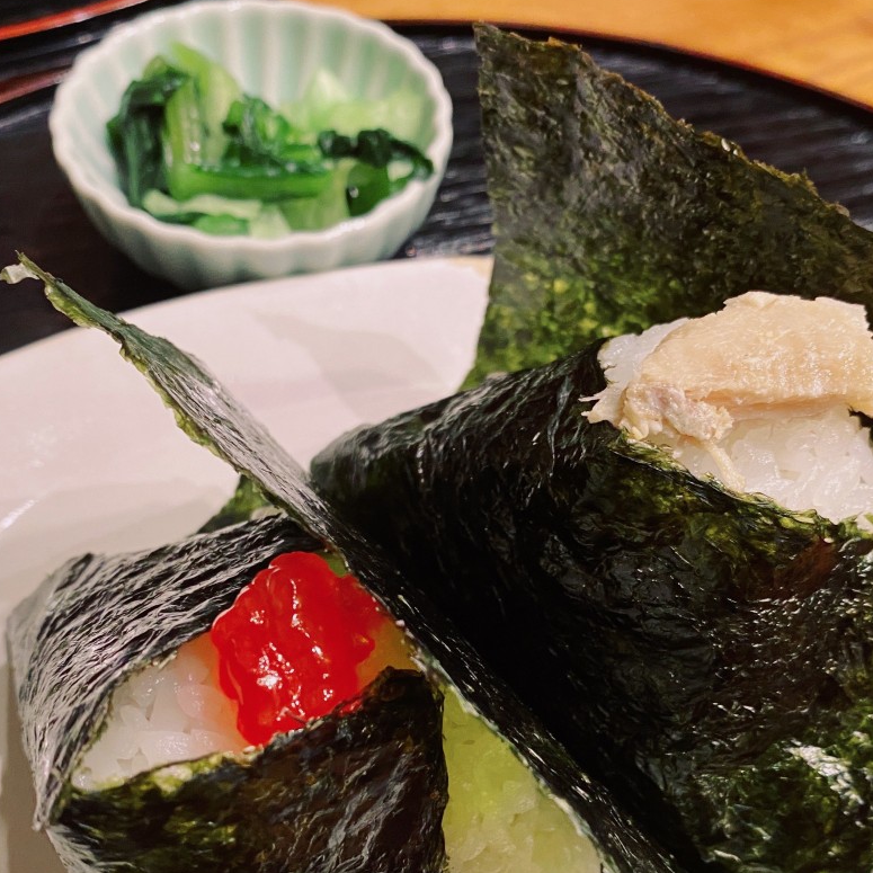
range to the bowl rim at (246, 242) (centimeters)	32
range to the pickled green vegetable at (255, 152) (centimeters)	34
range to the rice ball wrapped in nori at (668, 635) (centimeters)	22
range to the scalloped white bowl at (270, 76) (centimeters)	38
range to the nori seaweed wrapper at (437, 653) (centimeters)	21
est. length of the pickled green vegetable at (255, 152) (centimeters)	7
